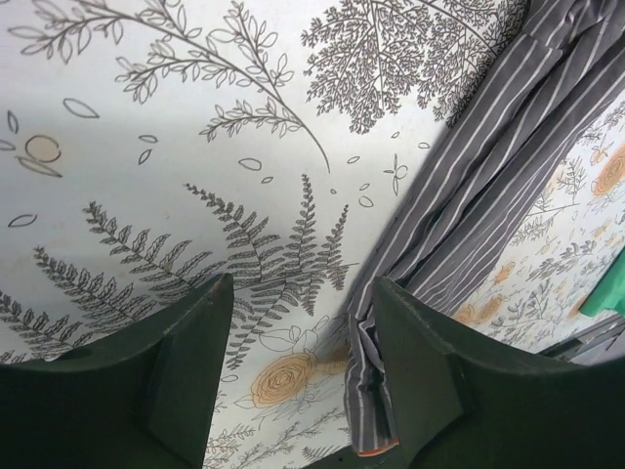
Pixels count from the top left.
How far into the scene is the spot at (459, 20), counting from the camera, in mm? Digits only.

142

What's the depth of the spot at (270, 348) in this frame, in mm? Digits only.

187

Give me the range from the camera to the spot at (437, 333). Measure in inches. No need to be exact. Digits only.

3

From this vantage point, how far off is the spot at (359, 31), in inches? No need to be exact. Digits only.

5

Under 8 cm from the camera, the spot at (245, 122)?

no

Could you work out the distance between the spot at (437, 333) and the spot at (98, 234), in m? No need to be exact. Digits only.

0.10

